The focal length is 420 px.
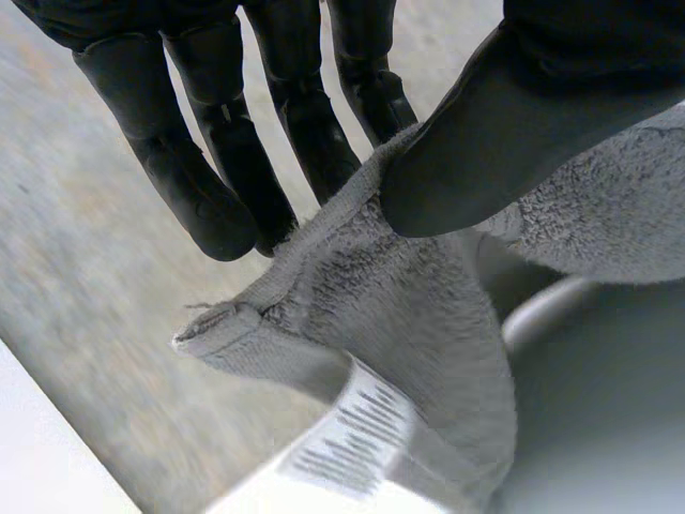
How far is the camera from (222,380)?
1.815ft

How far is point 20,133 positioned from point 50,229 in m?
0.12

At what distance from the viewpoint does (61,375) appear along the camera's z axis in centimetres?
51.9

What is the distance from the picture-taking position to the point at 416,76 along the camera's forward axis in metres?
0.59

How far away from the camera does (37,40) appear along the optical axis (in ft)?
1.66

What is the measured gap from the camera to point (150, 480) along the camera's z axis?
1.774ft

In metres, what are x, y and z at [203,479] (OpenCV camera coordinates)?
(-0.185, 0.290, 0.552)

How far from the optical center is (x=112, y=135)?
523 millimetres

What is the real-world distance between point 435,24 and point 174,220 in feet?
1.48

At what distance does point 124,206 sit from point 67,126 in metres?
0.12

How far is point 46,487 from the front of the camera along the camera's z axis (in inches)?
18.08

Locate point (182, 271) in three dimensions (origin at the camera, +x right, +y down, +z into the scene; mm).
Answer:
(-208, 14, 542)

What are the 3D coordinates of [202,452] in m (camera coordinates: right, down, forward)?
(-0.186, 0.253, 0.551)

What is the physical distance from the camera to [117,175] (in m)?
0.53

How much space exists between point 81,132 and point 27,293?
0.21 m

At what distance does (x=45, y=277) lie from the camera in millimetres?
514

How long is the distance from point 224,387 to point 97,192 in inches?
11.64

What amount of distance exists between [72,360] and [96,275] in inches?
4.33
